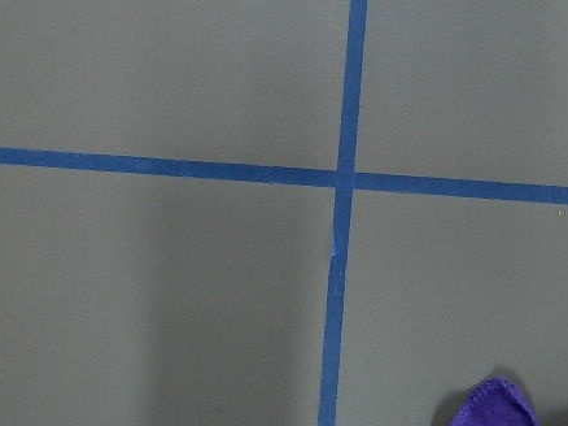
Does the gap between the lens and pixel (279, 116) exceed 210 millimeters? -> yep
From this vantage point, how far off is pixel (295, 320) in mm? -> 351 millimeters
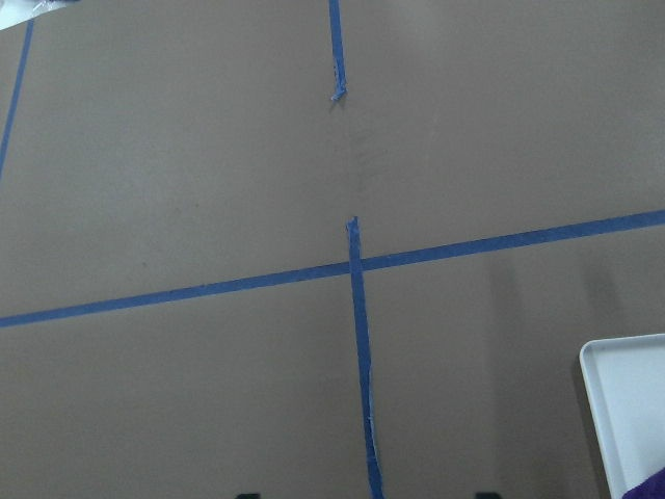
Does the gap between the lens and pixel (634, 117) exceed 680 millimeters? -> nope
From this vantage point, how far off is pixel (114, 295) in mm? -> 454 millimeters
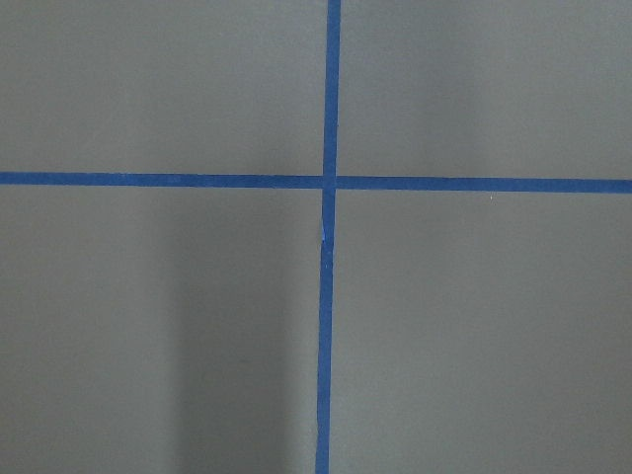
Does the gap between the lens and pixel (98, 114) exceed 460 millimeters? -> nope
From this vantage point, how far off is pixel (255, 225) in mm? -> 351 millimeters
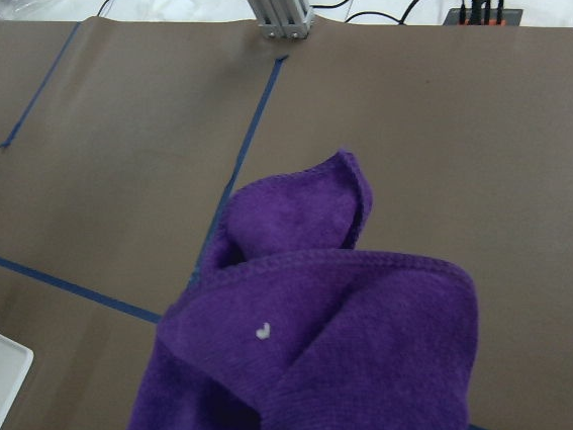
Does the gap between the lens and pixel (66, 253) exceed 400 millimeters? -> yep
From this vantage point, how far off is pixel (209, 71) in mm? -> 618 millimeters
